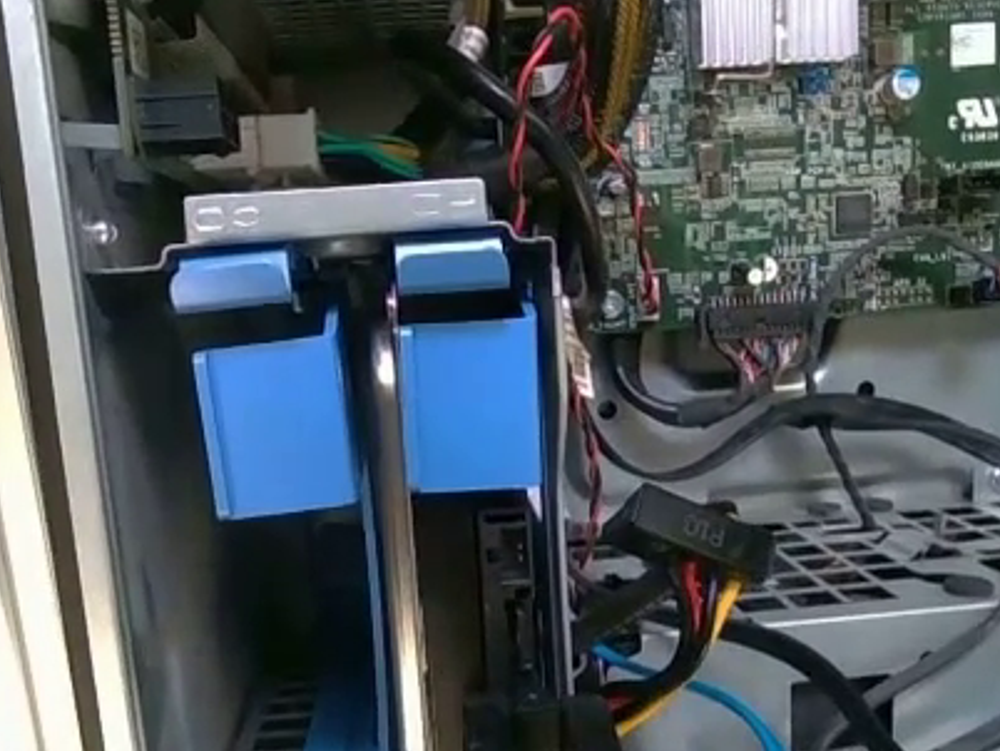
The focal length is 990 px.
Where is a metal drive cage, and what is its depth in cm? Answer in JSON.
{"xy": [337, 220], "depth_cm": 14.4}
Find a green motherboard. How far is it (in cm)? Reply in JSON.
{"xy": [909, 118], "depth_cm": 28.1}
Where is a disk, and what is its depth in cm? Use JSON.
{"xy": [511, 617], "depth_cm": 16.4}
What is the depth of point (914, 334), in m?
0.30
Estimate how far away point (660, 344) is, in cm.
29.4
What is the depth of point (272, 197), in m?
0.14
